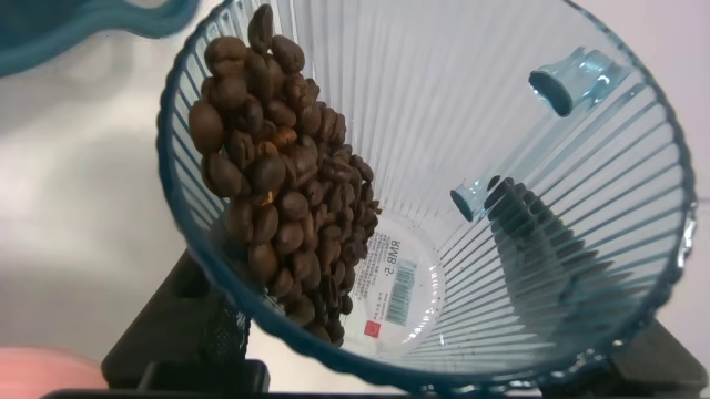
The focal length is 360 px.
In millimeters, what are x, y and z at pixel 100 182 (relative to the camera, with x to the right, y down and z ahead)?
(-132, -11, 186)

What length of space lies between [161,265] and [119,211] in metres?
0.04

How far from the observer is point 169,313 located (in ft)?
0.24

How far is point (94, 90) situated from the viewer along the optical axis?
0.595 ft

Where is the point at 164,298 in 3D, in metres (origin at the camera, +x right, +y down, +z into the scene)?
(-0.040, 0.020, 0.076)

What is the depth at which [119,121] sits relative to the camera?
195 mm

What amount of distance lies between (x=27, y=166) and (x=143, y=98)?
0.07m

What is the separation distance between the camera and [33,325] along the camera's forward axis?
0.16 m

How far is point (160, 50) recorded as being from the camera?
0.22 metres

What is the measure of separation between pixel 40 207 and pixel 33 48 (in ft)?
0.35

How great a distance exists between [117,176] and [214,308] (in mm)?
160

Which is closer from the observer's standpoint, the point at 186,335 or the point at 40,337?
the point at 186,335

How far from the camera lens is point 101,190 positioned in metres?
0.19

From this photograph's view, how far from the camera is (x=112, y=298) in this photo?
0.20 metres

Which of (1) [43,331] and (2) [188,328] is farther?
(1) [43,331]

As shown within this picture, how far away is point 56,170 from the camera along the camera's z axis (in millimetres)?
167

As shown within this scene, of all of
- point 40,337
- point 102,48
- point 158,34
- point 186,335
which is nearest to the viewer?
point 186,335
